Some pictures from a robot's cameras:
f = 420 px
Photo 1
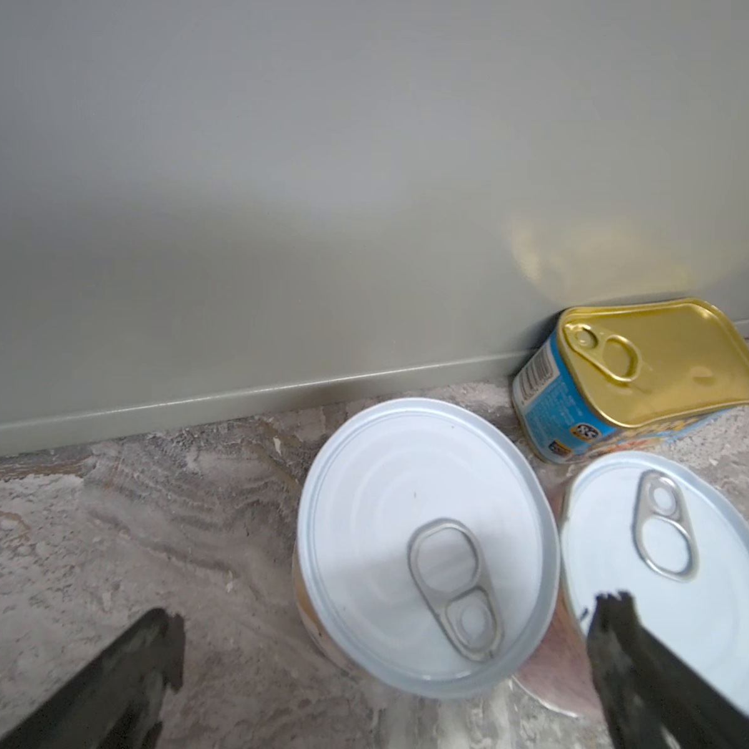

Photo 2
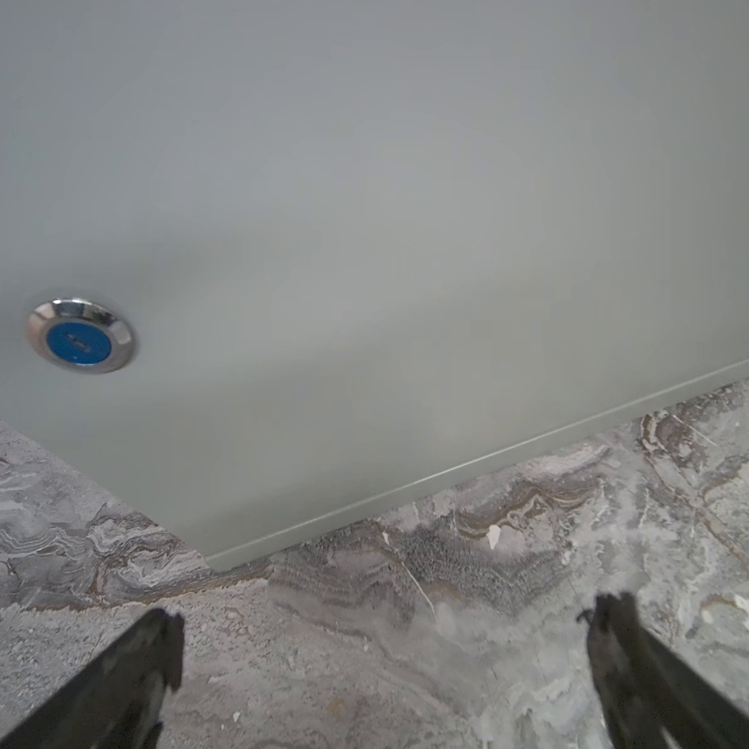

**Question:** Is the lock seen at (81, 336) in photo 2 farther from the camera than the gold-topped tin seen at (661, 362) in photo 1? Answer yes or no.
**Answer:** no

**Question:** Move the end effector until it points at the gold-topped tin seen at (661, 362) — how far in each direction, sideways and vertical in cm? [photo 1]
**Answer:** 12.8 cm right; 1.3 cm up

